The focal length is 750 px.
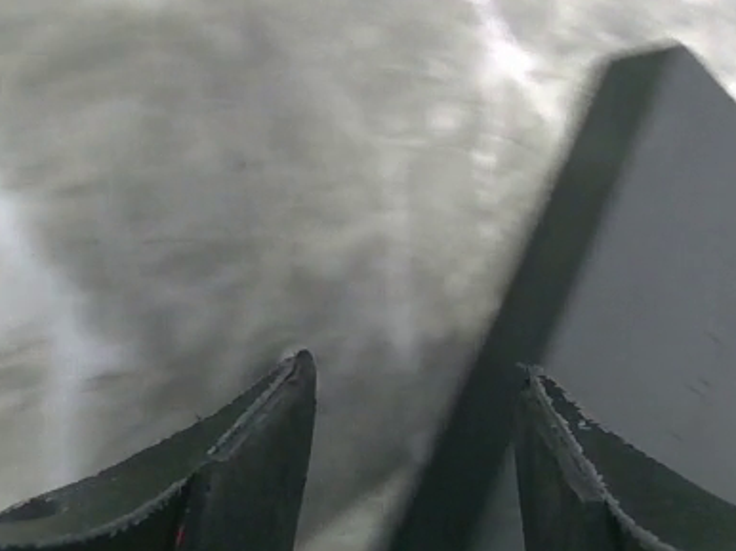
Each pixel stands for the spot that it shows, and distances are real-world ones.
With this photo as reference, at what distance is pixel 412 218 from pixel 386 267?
0.042 feet

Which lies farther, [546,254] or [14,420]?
[546,254]

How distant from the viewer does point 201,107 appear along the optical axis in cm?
14.3

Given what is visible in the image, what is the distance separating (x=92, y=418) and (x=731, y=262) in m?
0.150

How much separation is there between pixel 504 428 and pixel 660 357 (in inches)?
1.83

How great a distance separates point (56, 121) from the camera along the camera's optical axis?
5.20 inches

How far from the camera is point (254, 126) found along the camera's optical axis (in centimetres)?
14.8

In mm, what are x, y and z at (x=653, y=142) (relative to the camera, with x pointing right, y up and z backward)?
(65, 30, -165)

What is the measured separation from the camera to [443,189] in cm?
16.9

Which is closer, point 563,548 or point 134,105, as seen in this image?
point 563,548

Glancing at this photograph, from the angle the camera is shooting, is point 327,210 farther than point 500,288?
No

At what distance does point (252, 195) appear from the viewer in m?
0.149

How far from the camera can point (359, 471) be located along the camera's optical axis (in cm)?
16.3

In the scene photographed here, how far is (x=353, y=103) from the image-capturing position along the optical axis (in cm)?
15.8

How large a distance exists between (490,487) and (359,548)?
35 mm

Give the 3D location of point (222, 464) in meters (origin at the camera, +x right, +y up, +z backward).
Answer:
(-0.018, -0.023, -0.093)

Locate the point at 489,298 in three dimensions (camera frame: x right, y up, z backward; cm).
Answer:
(2.9, -0.6, -17.6)

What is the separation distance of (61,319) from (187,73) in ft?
0.162

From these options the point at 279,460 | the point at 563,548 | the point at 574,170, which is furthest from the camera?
the point at 574,170

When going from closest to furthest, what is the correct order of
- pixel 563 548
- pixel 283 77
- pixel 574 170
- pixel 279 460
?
pixel 563 548
pixel 279 460
pixel 283 77
pixel 574 170

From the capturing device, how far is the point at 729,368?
7.19 inches

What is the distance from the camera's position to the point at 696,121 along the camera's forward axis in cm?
17.1

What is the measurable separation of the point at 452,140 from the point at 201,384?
76 mm
